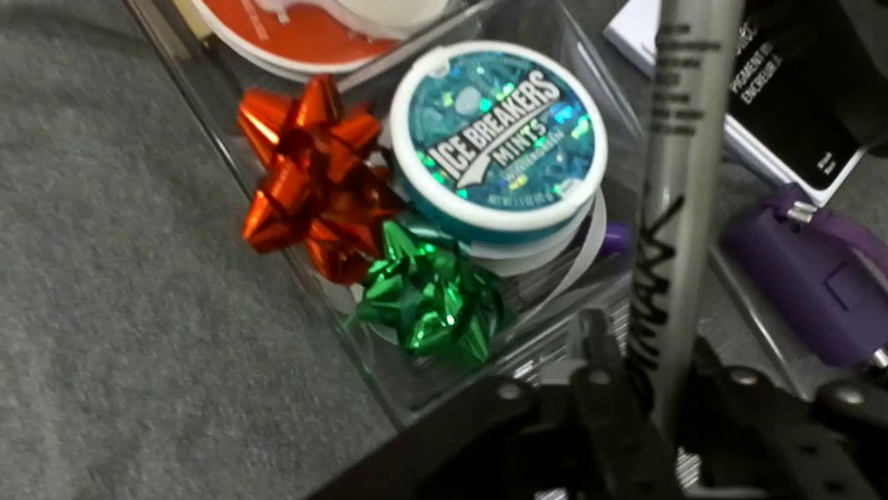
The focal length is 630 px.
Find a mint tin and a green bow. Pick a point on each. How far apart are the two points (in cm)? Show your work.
Mint tin: at (501, 140), depth ≈ 22.2 cm
Green bow: at (432, 293), depth ≈ 21.5 cm
Difference in the image plane ≈ 5.9 cm
Depth difference = 22.2 - 21.5 = 0.7 cm
Total distance = √(difference in the image plane² + depth difference²) = √(5.9² + 0.7²) = 5.9 cm
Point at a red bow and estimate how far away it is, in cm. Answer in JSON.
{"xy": [317, 182], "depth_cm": 19.8}
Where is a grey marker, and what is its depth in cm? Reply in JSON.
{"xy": [689, 188], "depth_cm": 12.0}
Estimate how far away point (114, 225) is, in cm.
25.3
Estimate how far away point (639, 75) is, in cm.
28.5
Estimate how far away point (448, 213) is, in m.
0.209
